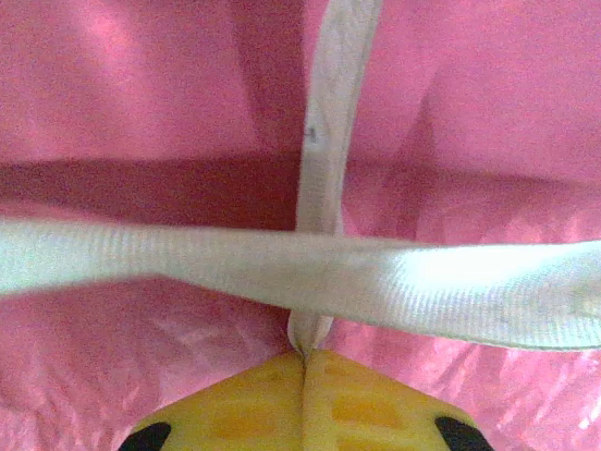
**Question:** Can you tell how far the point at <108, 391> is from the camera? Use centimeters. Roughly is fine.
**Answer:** Depth: 10 cm.

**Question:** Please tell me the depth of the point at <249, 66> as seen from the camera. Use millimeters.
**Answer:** Close to 72 mm.

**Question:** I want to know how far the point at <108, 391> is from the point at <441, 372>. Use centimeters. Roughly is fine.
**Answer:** About 8 cm.

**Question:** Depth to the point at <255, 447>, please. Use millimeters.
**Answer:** Approximately 59 mm.

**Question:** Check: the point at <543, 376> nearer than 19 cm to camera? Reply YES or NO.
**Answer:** YES

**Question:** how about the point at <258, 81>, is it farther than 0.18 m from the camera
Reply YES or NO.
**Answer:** NO

